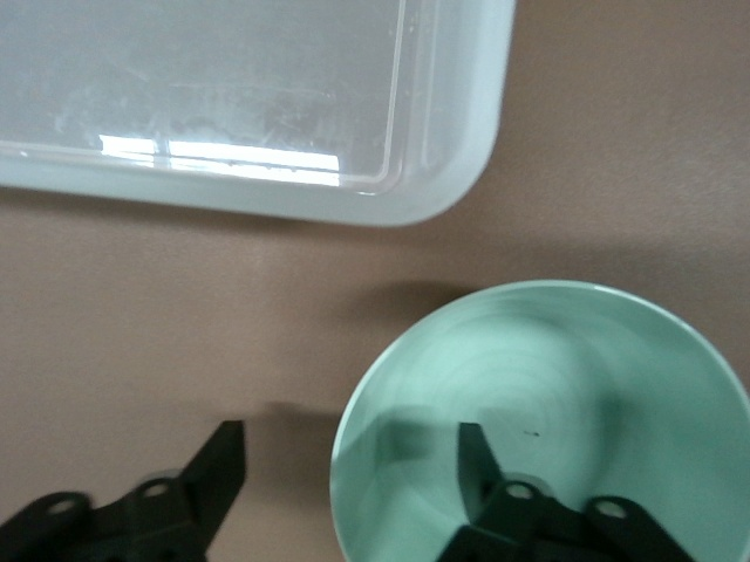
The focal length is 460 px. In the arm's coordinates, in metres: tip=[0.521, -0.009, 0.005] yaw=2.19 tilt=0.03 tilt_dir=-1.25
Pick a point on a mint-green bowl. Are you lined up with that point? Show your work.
Mint-green bowl: pixel (598, 395)
Spot straight below the gripper: (350, 457)
Offset right in the picture ≈ 0.091 m
Offset up in the picture ≈ 0.020 m
Picture right, in the arm's axes = (cos(yaw), sin(yaw)) = (cos(2.19), sin(2.19)) = (-0.580, 0.814)
Picture up, in the arm's axes = (-sin(yaw), cos(yaw)) = (-0.814, -0.580)
Move = offset right · picture right + offset up · picture up = 0.091 · (-0.580, 0.814) + 0.020 · (-0.814, -0.580) = (-0.069, 0.062) m
Target = tip + move = (0.521, -0.009) + (-0.069, 0.062) = (0.452, 0.053) m
Length of the move = √((-0.069)² + 0.062²) = 0.093 m
Lined up (within 0.02 m)? 0.093 ≥ 0.02, so no
